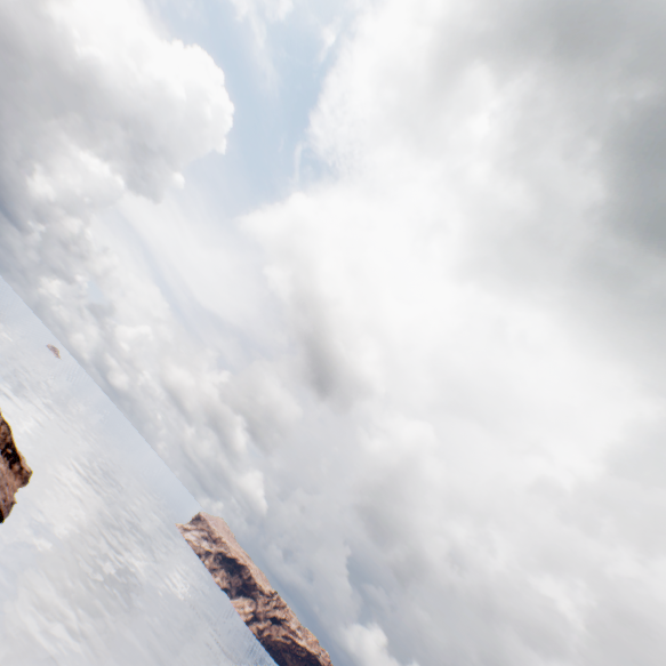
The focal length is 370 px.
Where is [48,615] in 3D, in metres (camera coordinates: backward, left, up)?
(-45.16, 35.16, -34.64)

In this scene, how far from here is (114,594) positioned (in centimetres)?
6500

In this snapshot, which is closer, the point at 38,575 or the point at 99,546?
the point at 38,575

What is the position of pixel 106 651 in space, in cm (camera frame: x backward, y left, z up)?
(-5049, 3107, -4346)

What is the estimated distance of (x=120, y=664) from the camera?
5119 centimetres

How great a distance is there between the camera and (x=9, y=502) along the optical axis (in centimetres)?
5429

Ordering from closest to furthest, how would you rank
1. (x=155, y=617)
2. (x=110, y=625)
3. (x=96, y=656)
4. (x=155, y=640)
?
1. (x=96, y=656)
2. (x=110, y=625)
3. (x=155, y=640)
4. (x=155, y=617)

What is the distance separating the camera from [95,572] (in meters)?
64.5

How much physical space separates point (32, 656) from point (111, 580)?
110ft

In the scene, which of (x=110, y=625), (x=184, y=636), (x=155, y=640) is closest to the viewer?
(x=110, y=625)

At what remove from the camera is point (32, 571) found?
159 feet

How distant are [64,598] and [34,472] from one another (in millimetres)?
33017

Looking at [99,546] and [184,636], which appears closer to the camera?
[99,546]

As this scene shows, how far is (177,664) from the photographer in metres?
67.1

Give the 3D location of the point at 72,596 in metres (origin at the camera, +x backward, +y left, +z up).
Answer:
(-52.75, 37.61, -37.83)

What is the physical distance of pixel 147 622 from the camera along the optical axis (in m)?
68.9

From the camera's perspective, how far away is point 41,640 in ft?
135

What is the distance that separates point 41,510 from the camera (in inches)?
2504

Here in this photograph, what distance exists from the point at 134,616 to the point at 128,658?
513 inches

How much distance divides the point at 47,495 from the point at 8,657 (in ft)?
139

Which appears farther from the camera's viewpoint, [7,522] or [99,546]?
[99,546]

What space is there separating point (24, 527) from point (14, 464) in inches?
485

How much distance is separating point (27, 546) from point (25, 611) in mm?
12860
